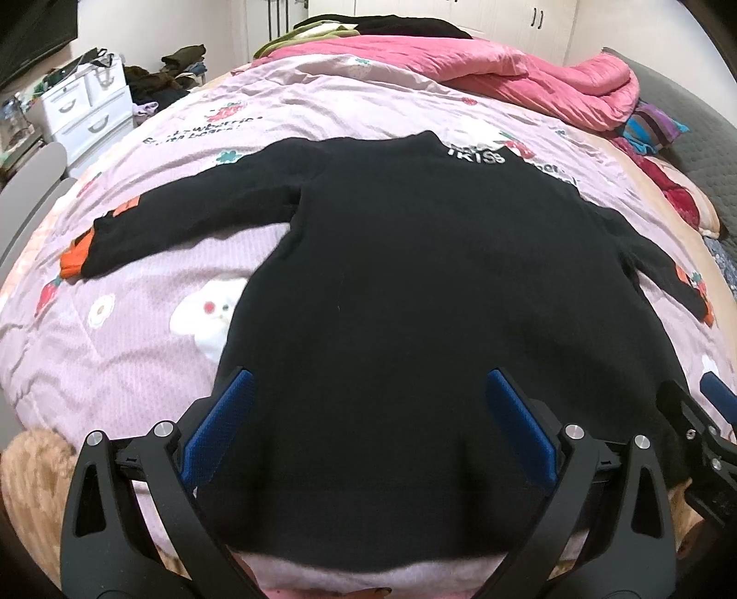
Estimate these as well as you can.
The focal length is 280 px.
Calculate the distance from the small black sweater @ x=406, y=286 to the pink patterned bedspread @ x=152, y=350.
Straight line: 19.6 cm.
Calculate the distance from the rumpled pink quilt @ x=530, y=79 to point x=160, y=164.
Straight line: 118.1 cm.
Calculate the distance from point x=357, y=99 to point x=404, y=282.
Straight line: 46.5 cm.
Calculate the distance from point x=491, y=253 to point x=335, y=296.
Straight line: 14.8 cm.
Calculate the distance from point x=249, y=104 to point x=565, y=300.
Straight line: 63.2 cm.
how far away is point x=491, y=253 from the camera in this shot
24.0 cm, roughly.
